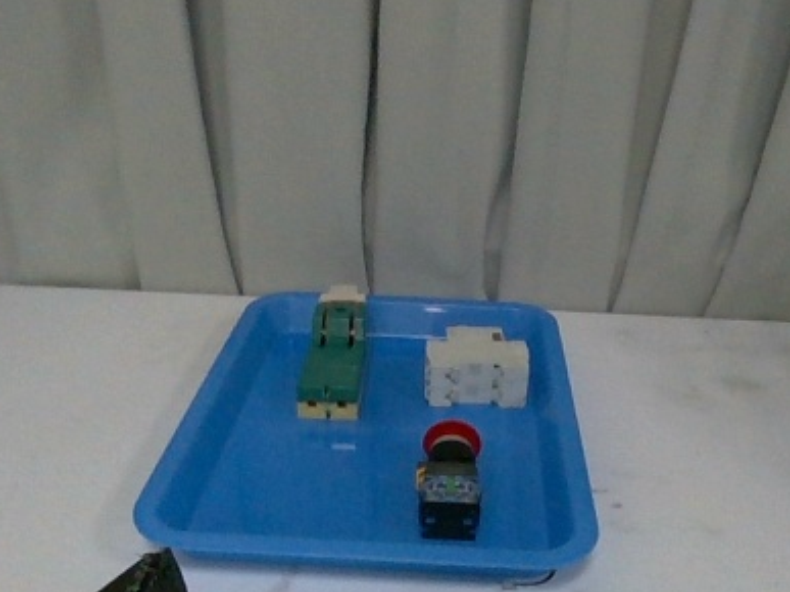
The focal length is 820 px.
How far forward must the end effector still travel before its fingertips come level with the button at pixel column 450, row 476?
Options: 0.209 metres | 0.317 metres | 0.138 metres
0.317 metres
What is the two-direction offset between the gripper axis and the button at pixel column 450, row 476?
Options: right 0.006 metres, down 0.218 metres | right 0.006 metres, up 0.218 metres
right 0.006 metres, down 0.218 metres
